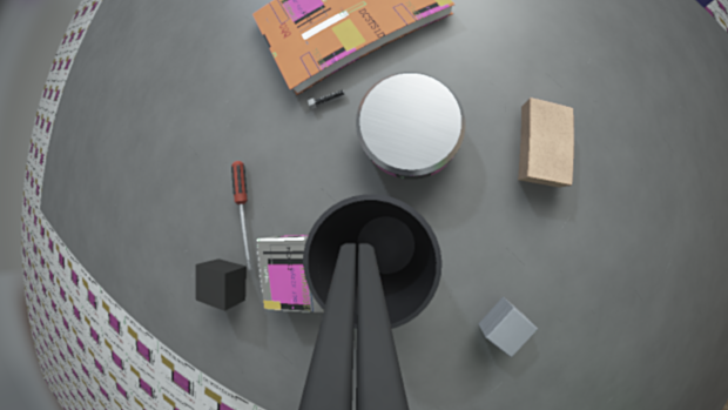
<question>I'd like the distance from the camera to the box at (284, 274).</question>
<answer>22.3 centimeters</answer>
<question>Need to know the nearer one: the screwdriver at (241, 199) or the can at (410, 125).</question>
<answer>the can</answer>
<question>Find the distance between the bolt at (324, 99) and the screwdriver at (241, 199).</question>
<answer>12.1 centimeters</answer>
